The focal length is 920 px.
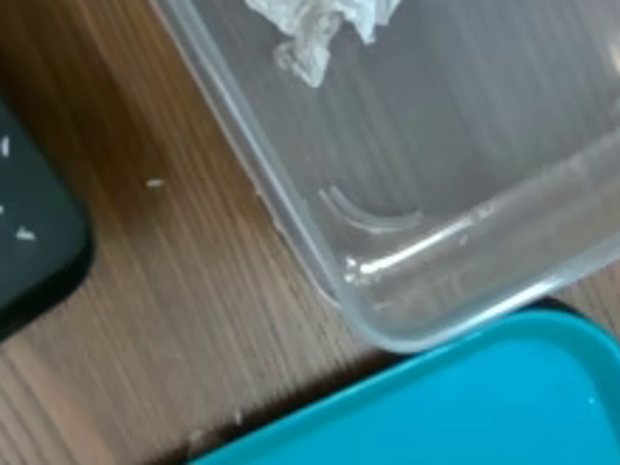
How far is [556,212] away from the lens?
36.6cm

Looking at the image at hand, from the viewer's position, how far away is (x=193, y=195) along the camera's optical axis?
36.3 centimetres

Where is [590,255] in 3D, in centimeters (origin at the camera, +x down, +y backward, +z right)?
(0.9, -34.3, 10.7)

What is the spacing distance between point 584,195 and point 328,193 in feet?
0.34

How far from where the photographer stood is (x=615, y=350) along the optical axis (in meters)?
0.37

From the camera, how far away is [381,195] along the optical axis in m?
0.37

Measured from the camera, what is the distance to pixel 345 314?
1.188 ft

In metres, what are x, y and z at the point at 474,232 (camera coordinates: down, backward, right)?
(0.000, -0.370, 0.067)

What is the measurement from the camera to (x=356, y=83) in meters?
0.36

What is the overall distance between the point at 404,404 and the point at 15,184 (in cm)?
17.5

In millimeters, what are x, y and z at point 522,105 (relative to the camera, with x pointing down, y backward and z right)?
(-50, -369, 86)

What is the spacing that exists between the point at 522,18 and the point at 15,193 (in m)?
0.21

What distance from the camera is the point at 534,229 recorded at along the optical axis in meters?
0.36

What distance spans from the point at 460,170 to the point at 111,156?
0.448 feet

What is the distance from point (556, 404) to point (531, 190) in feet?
0.30

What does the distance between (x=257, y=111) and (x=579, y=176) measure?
0.430 feet

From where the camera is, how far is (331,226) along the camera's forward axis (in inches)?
14.46

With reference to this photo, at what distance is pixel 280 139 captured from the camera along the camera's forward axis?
36.3 centimetres
